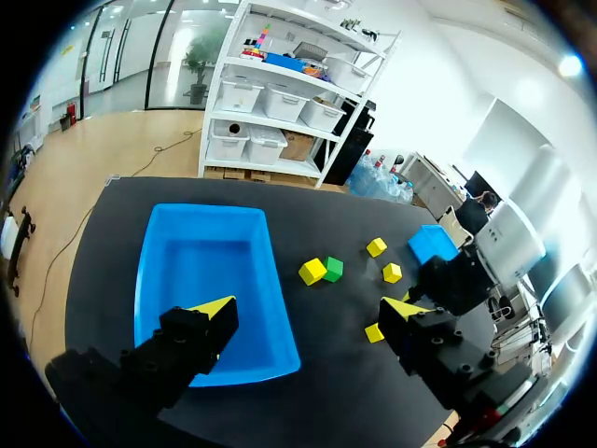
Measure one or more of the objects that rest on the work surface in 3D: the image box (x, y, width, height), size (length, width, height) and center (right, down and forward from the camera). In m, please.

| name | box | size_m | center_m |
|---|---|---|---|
| yellow cube | [298, 258, 29, 28] | [0.034, 0.029, 0.029] | [0.022, 0.082, 0.319] |
| green cube | [323, 257, 20, 26] | [0.032, 0.032, 0.027] | [0.055, 0.083, 0.338] |

